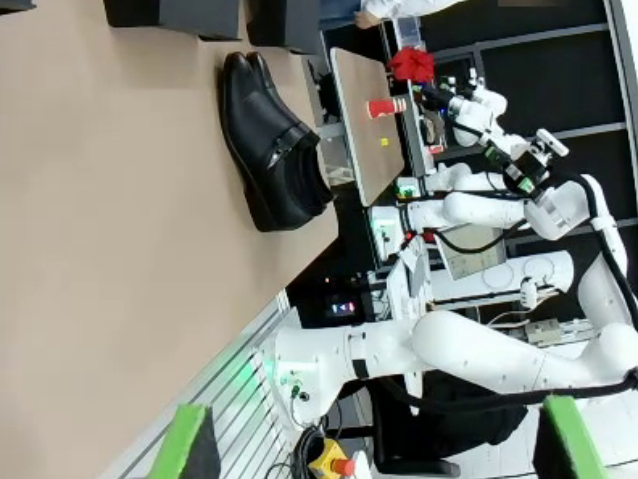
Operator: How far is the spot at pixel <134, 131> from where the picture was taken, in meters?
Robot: 0.598 m
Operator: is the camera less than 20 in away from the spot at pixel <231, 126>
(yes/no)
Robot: no
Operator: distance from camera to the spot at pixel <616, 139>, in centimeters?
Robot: 379.8 cm
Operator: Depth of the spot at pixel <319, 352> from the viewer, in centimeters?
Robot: 112.7 cm
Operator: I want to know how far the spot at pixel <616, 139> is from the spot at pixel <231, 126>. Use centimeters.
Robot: 379.0 cm
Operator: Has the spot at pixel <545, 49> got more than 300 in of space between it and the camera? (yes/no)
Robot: no
